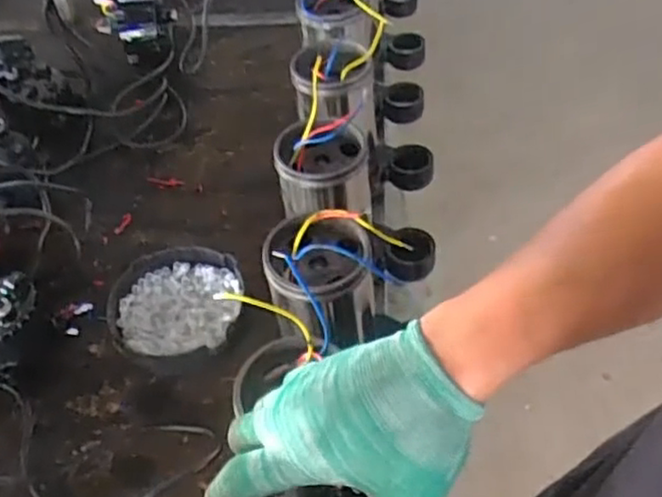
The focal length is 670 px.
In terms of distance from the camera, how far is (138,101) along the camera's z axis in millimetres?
991

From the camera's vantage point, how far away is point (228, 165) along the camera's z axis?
91.6 cm

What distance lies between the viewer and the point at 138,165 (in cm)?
92.4

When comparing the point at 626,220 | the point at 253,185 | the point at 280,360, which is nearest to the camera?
the point at 626,220

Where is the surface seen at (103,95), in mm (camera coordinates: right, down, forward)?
(-350, -235, 1021)

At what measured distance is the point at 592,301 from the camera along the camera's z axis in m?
0.377

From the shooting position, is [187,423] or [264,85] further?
[264,85]

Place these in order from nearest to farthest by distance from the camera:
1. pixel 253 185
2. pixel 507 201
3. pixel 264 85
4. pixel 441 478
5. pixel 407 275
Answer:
pixel 441 478 < pixel 407 275 < pixel 253 185 < pixel 264 85 < pixel 507 201

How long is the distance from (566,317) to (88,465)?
19.01 inches

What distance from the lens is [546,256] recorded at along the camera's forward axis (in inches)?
15.53

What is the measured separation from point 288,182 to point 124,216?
0.315 metres

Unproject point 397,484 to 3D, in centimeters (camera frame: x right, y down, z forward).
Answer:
(3.5, 12.5, 35.8)

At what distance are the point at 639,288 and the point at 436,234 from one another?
1.449m

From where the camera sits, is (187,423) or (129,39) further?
(129,39)

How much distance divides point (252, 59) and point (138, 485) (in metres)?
0.688

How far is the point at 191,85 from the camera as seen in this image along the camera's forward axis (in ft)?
3.373

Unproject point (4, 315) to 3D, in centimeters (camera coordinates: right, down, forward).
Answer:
(-32.8, 6.7, 66.4)

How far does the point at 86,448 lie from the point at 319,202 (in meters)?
0.334

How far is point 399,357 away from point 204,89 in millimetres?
744

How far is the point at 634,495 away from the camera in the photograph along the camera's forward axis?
1.013ft

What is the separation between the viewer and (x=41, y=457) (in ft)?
2.122

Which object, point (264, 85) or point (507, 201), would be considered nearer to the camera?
point (264, 85)

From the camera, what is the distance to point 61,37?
101.1 centimetres
